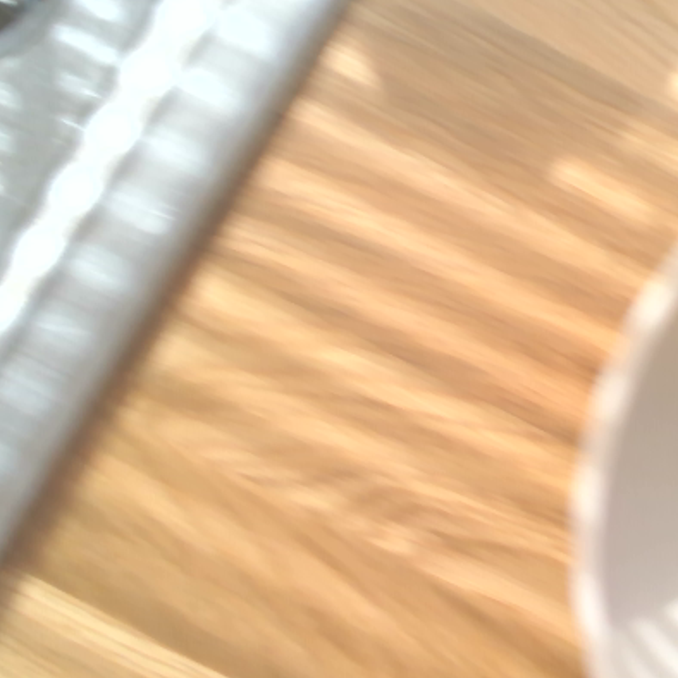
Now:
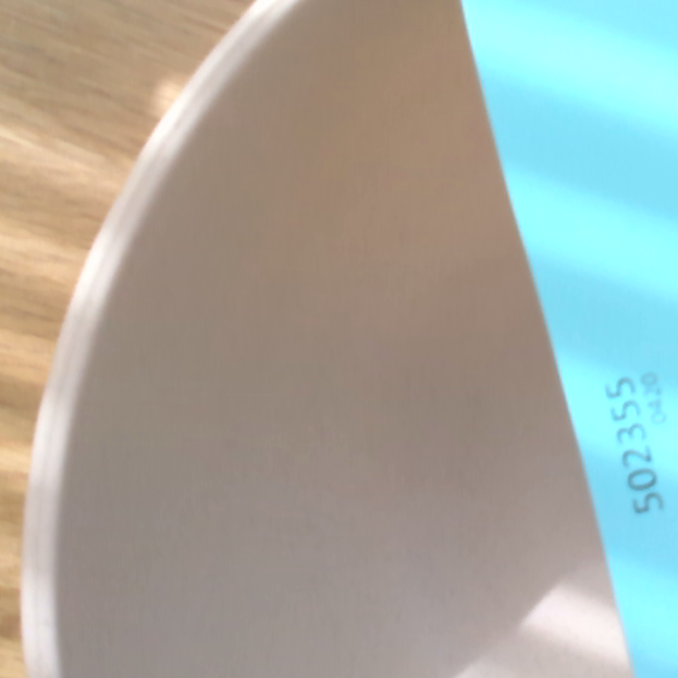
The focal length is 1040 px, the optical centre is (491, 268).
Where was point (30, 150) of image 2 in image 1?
[457, 192]
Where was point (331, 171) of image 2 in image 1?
out of view
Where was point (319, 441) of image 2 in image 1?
[675, 421]
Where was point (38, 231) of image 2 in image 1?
[457, 249]
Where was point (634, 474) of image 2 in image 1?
out of view
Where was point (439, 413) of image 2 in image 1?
out of view
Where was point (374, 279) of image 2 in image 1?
out of view
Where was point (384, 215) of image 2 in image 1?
out of view
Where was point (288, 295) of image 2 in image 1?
out of view
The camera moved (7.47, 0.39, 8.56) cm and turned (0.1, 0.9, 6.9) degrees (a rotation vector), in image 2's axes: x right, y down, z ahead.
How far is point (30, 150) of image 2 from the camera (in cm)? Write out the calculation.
Same point in image 1: (457, 192)
Lens distortion: small
Without the rotation = (457, 192) rotated by (-0.1, -0.9, -6.9) degrees = (432, 199)
Shift in x = 432 - 30 = 402 px
Pixels from centre = 432 - 491 = -59 px
Depth = (focal length * move right - pixels from centre * move ahead) / shift = (1040 * 7.47 - (-59) * 8.56) / 402 = (7768.8 - (-505.04)) / 402 = 8273.84 / 402 = 20.6 cm
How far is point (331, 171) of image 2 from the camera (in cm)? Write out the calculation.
Same point in image 1: out of view, so can't triangulate
Depth ~ 15.0 cm
